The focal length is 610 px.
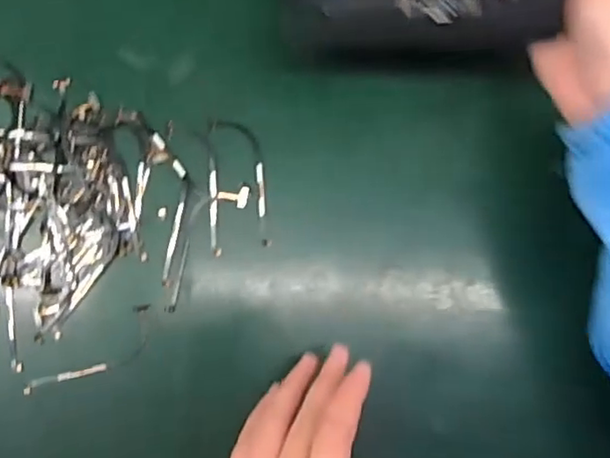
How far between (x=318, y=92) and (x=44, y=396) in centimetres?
24.9

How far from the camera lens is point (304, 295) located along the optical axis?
0.38 m

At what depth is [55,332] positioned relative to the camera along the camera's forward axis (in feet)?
1.16

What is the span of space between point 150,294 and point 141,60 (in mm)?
149

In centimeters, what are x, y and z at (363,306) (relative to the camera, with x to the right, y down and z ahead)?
(3.5, 4.8, 38.2)

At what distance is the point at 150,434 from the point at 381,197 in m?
0.20

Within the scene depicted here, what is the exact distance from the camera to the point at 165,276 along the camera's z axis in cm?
36.7

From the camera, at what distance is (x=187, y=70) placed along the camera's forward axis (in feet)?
1.27

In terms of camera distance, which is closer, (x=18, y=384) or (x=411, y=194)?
(x=18, y=384)

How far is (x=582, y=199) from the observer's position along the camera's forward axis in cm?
34.6

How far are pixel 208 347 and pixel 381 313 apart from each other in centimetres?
10.9

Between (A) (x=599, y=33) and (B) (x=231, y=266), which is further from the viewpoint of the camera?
(B) (x=231, y=266)

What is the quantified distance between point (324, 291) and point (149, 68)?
0.18 metres

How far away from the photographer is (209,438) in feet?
1.16

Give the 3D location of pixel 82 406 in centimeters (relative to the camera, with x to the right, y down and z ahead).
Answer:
(-13.4, 10.6, 34.8)

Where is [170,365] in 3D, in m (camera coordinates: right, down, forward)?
(-0.082, 0.083, 0.357)

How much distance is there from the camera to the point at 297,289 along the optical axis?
378mm

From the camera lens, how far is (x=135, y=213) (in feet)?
1.21

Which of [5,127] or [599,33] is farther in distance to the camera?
[5,127]

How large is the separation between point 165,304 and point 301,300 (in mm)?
84

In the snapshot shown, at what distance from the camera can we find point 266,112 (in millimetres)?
387
